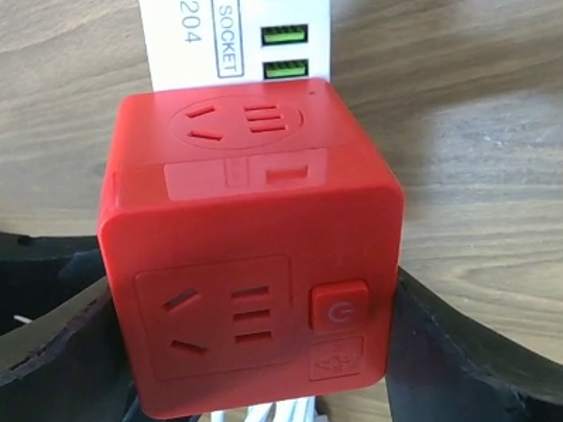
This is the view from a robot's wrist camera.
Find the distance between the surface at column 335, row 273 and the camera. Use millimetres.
About 116 mm.
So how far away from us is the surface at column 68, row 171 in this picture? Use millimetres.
About 347 mm.
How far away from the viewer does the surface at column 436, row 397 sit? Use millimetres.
About 93 mm.
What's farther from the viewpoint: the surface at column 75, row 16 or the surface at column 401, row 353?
The surface at column 75, row 16.
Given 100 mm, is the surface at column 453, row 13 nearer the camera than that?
No.
